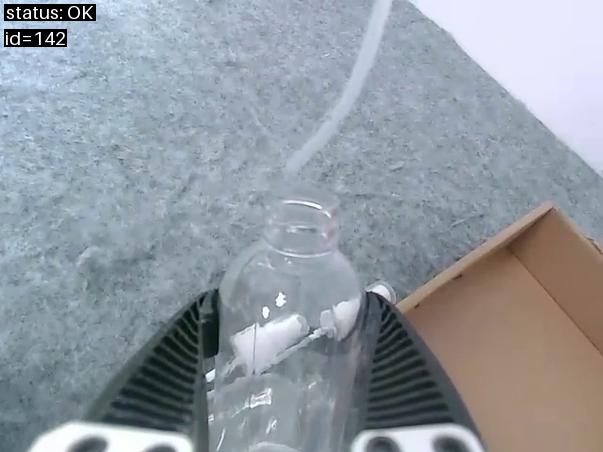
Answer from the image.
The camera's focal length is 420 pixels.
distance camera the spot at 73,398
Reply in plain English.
I'd estimate 21.9 centimetres.
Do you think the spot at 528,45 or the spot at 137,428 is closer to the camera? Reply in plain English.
the spot at 137,428
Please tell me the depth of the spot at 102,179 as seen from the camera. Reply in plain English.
Its depth is about 27.4 centimetres.
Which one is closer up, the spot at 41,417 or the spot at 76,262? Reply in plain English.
The spot at 41,417 is nearer.
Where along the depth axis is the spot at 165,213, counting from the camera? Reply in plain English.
Looks like 27.7 centimetres.
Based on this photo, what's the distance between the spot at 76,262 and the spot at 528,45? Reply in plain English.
They're about 45.9 centimetres apart.
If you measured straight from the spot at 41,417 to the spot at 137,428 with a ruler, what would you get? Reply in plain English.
I'd say 17.9 centimetres.
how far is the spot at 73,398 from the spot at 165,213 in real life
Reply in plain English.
Best guess: 11.6 centimetres.
